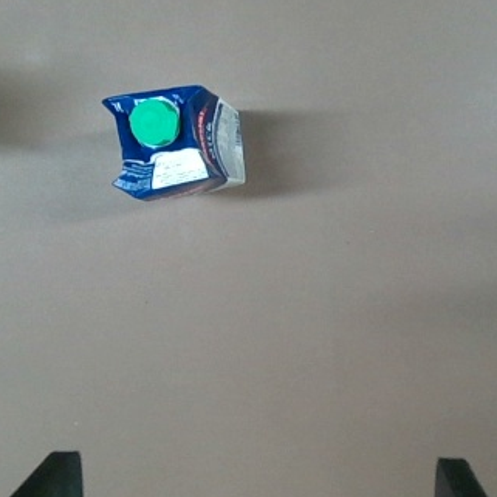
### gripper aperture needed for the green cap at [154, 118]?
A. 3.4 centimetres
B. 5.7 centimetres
A

